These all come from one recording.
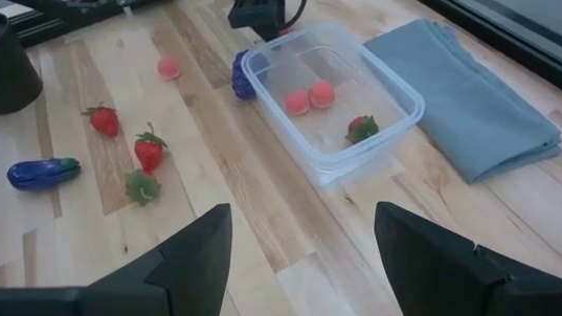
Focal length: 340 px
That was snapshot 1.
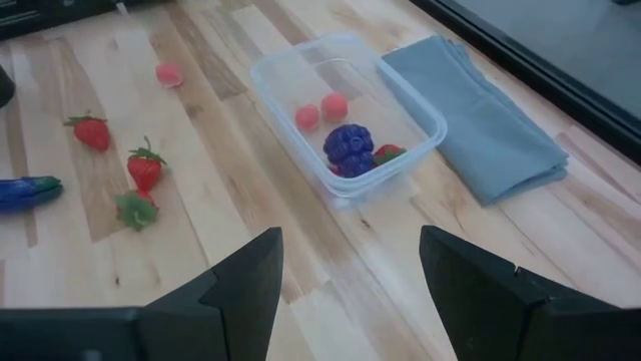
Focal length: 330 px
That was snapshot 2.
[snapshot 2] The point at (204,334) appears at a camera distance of 0.051 metres.
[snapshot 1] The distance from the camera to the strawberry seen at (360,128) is 0.366 metres.
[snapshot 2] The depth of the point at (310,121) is 0.373 metres.
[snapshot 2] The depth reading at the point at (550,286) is 0.065 metres.
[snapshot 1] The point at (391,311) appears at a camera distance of 0.287 metres.
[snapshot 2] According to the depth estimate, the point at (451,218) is 0.324 metres from the camera.
